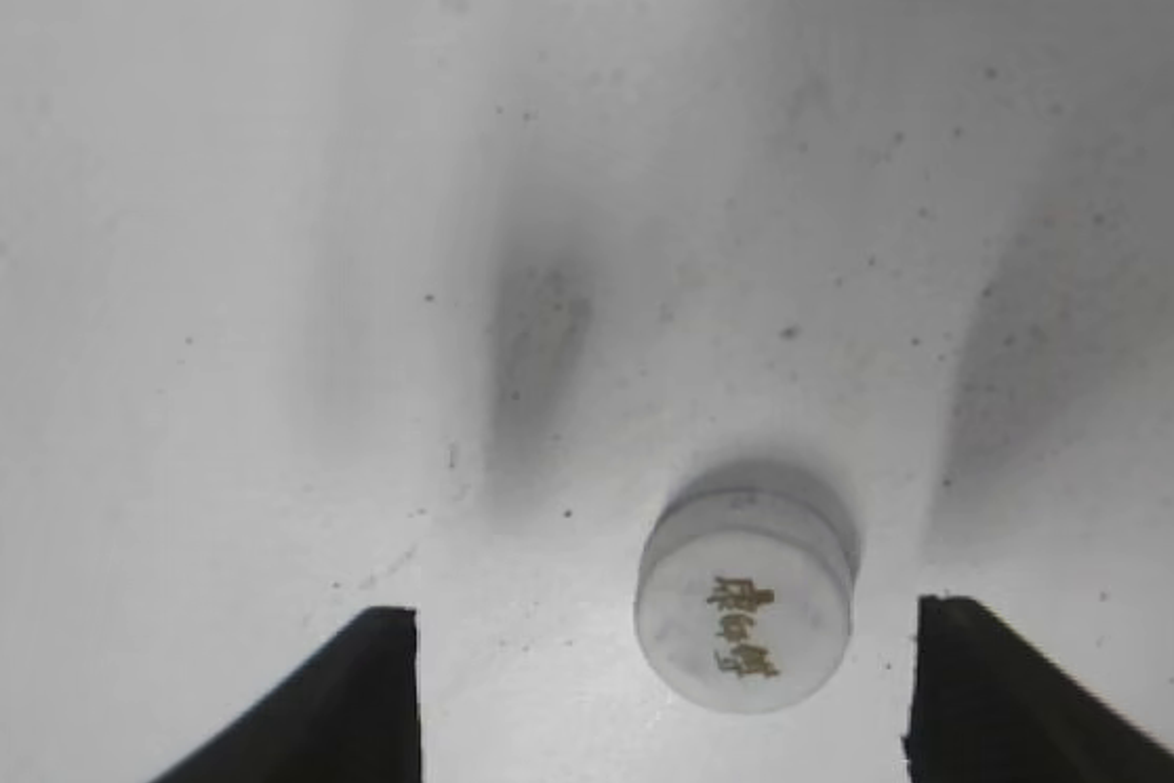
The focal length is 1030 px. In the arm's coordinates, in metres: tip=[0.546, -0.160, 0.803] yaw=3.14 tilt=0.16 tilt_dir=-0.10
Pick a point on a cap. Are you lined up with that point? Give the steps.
Cap: at (747, 598)
Where the gripper would land: (684, 609)
Gap right in the picture ≈ 0.008 m
Gap up in the picture ≈ 0.003 m
Picture right, in the arm's axes = (cos(yaw), sin(yaw)) = (cos(3.14), sin(3.14)) = (-1.000, 0.002)
Picture up, in the arm's axes = (-sin(yaw), cos(yaw)) = (-0.002, -1.000)
Move = gap right × picture right + gap up × picture up = 0.008 × (-1.000, 0.002) + 0.003 × (-0.002, -1.000) = (-0.008, -0.003) m
Target = tip + move = (0.546, -0.160) + (-0.008, -0.003) = (0.538, -0.163) m
Distance to move = √((-0.008)² + (-0.003)²) = 0.009 m
Lined up (within 0.02 m)? 0.009 < 0.02, so yes
